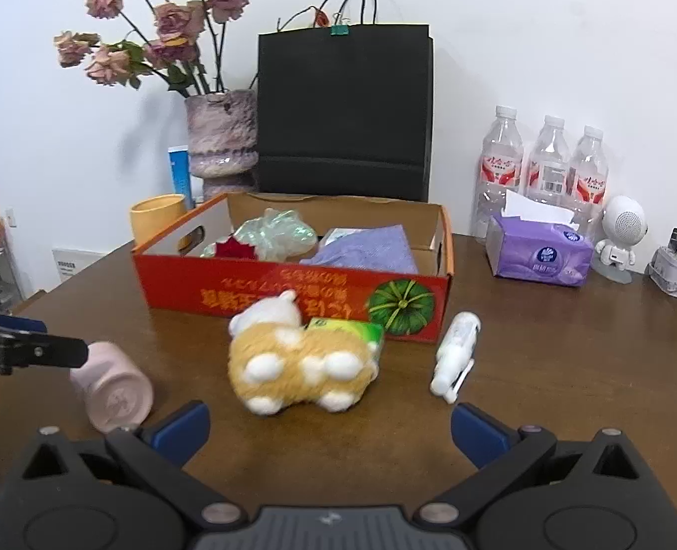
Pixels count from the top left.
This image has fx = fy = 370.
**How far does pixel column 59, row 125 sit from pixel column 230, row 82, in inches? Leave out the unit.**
27

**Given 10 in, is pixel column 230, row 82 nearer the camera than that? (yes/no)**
no

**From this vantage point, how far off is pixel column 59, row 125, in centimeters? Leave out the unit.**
83

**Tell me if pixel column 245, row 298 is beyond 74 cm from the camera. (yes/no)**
no

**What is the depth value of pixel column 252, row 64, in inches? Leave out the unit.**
24

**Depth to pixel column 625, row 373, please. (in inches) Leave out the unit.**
11

